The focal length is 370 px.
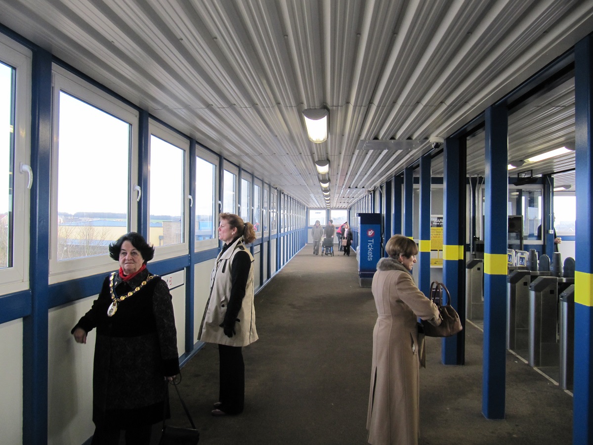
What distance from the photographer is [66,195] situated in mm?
2420

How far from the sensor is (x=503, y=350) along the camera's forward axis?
3.06 m

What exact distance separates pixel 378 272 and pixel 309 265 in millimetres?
11509

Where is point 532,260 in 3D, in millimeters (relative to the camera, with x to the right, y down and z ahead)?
(3909, 633, 6070)

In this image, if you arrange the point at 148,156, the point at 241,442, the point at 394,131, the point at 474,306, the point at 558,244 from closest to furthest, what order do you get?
1. the point at 241,442
2. the point at 148,156
3. the point at 394,131
4. the point at 474,306
5. the point at 558,244

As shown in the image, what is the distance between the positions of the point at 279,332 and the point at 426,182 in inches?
119

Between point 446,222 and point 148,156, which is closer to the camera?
point 148,156

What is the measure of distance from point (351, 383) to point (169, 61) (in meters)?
3.20

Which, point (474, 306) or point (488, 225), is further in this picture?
point (474, 306)

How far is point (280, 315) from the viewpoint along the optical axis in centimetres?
628

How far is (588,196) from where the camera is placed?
6.39ft

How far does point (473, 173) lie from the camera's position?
311 inches

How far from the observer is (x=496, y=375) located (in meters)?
3.01

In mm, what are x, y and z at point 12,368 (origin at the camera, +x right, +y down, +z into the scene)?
(-1503, 773, 1943)

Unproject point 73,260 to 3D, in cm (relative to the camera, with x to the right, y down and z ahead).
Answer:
(-145, 25, 239)

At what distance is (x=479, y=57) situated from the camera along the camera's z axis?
2242 millimetres

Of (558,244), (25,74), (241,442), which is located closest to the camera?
(25,74)

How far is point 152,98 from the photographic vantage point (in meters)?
3.03

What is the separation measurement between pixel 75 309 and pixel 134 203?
106 centimetres

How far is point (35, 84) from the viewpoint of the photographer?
6.67 ft

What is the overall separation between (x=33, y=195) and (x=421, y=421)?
3.12 meters

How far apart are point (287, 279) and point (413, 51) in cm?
851

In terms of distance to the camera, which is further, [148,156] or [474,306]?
[474,306]
